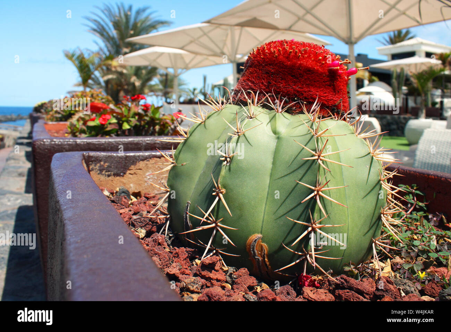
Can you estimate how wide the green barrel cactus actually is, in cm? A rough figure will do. Roughly 25 cm.
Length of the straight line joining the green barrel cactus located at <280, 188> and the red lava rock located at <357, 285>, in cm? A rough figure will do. Around 13 cm, point to point.
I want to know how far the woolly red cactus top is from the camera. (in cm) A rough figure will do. It's about 52 cm away.
